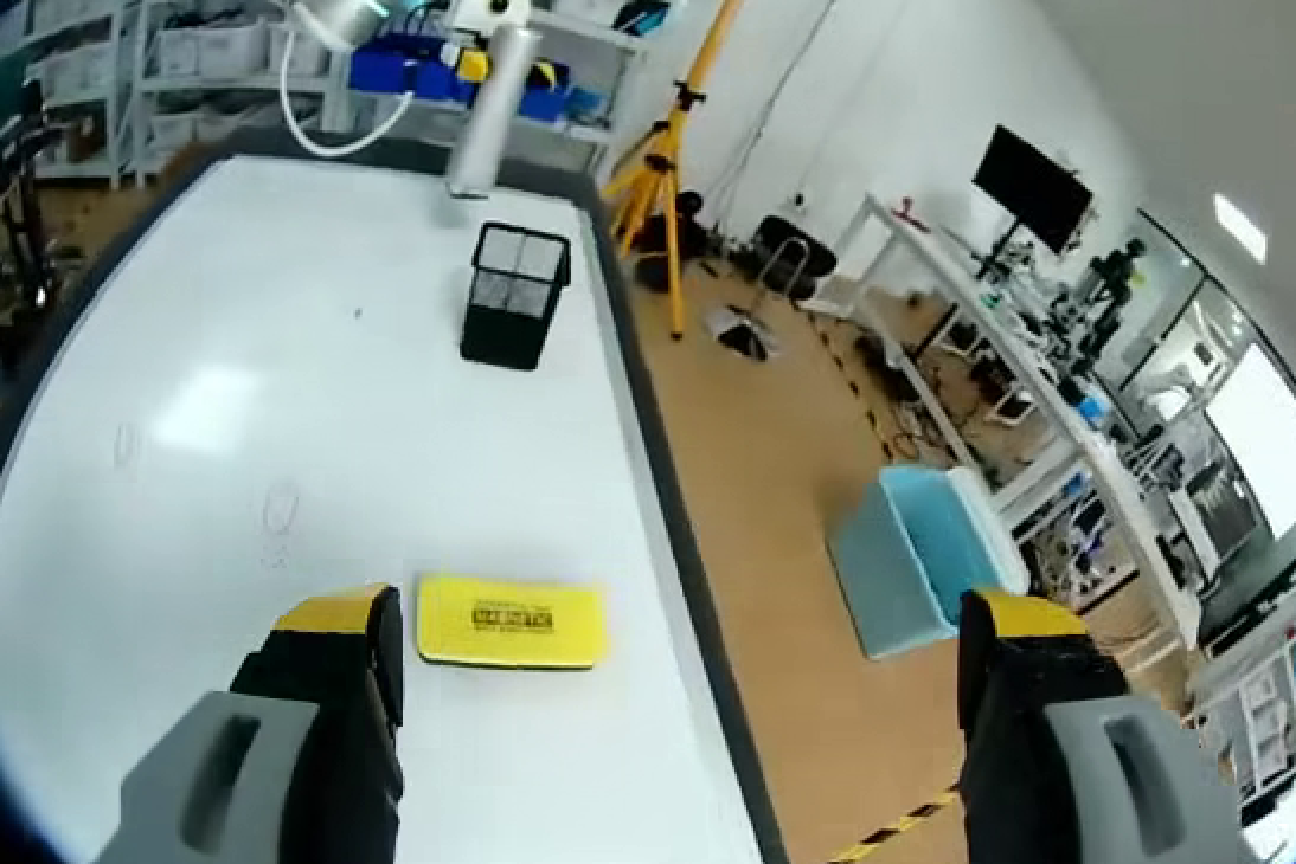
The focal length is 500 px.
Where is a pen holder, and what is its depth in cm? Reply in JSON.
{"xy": [515, 294], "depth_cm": 36.8}
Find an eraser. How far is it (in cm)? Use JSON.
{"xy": [510, 619], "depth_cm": 24.4}
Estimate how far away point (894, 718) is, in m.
1.105
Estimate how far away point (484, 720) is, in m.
0.215
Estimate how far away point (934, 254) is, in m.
1.857
